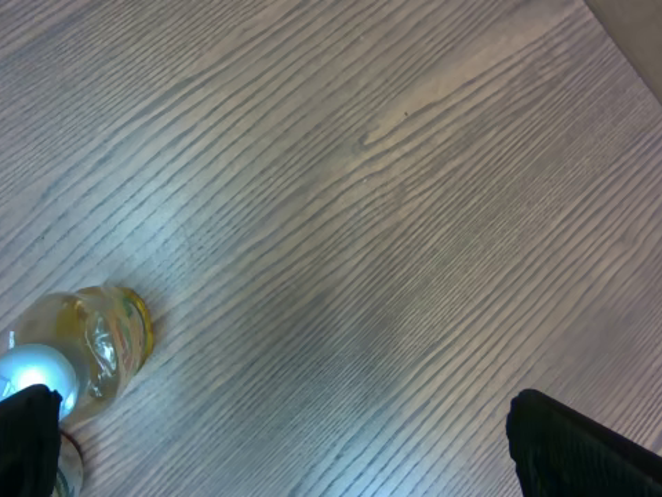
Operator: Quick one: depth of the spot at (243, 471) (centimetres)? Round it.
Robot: 32 centimetres
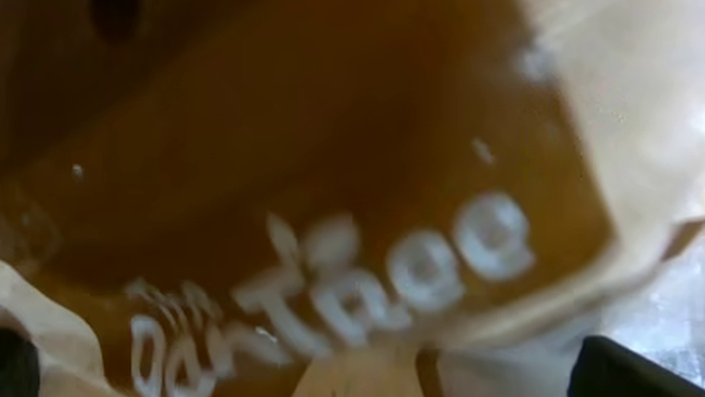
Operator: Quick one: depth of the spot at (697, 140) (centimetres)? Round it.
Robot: 9 centimetres
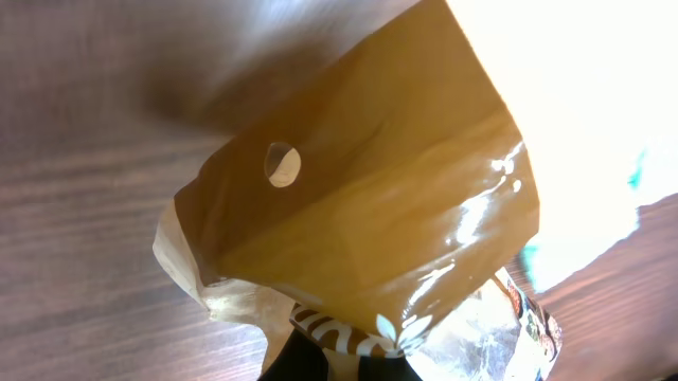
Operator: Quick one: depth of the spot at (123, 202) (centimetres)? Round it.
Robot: 15 centimetres
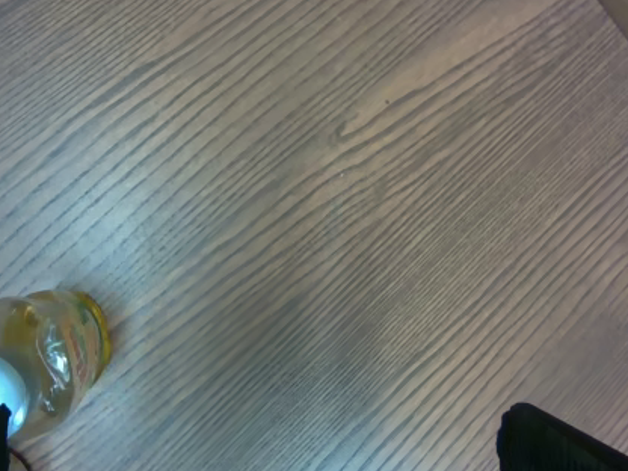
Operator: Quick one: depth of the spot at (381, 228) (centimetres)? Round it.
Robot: 36 centimetres
